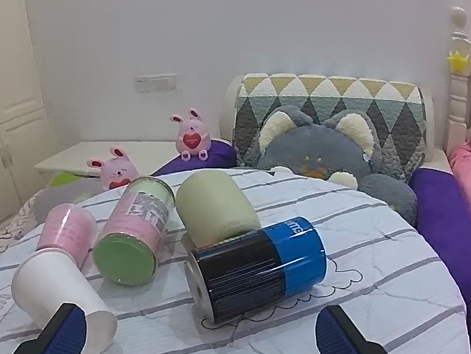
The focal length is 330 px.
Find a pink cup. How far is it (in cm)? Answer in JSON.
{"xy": [66, 229], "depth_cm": 34.7}
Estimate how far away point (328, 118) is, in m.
0.96
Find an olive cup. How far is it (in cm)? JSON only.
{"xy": [216, 206], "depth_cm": 32.7}
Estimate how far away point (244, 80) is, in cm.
113.7
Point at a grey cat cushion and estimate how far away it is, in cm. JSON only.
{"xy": [322, 149], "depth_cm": 87.7}
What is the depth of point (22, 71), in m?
1.71
